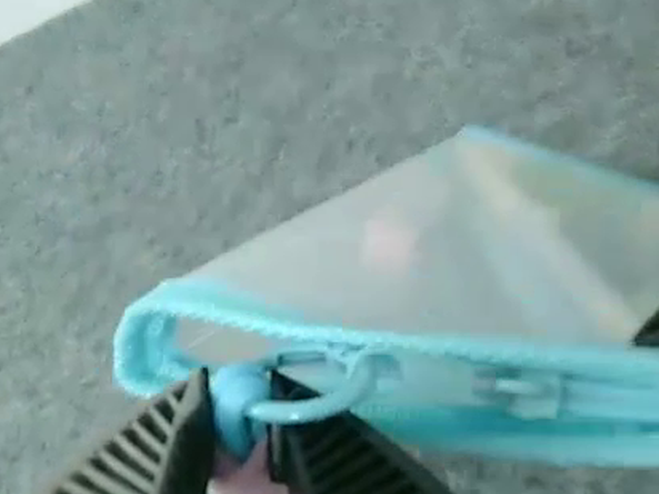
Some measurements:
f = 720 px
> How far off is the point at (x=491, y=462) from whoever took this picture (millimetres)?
258
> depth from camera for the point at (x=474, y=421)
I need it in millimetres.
144
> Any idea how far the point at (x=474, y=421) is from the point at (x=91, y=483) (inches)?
3.1
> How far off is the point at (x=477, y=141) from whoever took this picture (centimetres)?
31.6
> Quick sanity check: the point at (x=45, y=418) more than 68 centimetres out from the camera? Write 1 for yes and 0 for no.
0
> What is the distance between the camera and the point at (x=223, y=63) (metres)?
0.375
